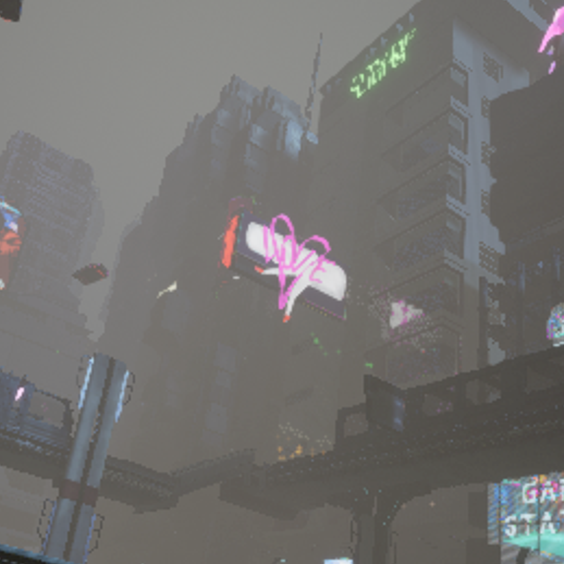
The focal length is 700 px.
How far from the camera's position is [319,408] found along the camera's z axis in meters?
70.3

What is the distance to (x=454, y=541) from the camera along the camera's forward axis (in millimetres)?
55031

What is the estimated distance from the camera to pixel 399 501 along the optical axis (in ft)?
137

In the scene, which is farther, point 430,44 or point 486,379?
point 430,44

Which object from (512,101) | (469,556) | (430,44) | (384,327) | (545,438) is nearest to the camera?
(545,438)

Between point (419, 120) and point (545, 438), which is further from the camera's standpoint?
point (419, 120)

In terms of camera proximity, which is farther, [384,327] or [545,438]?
[384,327]

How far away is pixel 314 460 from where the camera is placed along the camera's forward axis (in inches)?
1706

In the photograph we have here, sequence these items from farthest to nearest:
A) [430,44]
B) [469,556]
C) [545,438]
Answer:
1. [430,44]
2. [469,556]
3. [545,438]

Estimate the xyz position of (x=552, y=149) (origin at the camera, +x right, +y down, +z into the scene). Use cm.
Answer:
(1861, -892, 5638)

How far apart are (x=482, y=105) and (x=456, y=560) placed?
47861 mm

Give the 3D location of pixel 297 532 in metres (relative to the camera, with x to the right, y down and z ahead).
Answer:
(1.21, 23.88, 64.59)

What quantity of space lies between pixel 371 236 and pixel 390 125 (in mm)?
13933

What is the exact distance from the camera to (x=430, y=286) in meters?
66.6

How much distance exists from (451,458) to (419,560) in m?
19.7

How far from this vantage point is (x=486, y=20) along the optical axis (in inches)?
3286

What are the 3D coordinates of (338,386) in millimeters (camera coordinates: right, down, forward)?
(5035, 10632, 69414)

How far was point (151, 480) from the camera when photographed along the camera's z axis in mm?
41143

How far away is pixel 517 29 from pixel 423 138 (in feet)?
58.1

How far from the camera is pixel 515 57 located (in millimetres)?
86640

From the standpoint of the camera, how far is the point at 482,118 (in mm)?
78017

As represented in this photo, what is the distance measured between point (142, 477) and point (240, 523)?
37514 millimetres

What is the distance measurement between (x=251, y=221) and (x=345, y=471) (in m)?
33.5
